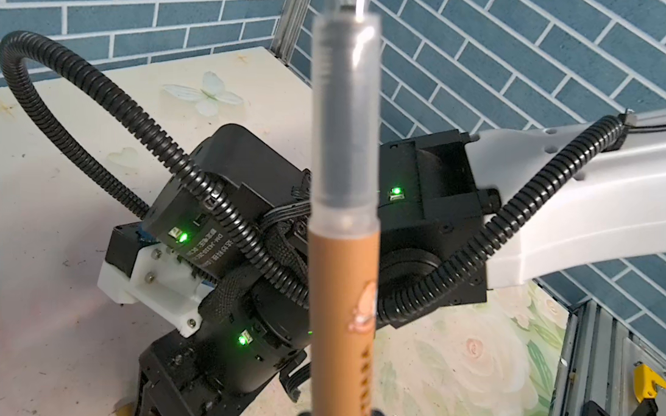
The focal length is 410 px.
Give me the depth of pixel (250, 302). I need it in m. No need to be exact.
Approx. 0.22 metres
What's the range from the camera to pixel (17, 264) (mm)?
Approx. 358 millimetres
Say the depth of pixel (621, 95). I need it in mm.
Approx. 556 millimetres
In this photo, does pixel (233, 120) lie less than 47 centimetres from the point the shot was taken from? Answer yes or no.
No
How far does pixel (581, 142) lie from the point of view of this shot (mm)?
Approx. 167 millimetres
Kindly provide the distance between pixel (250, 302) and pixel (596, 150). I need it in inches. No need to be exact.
Approx. 7 inches
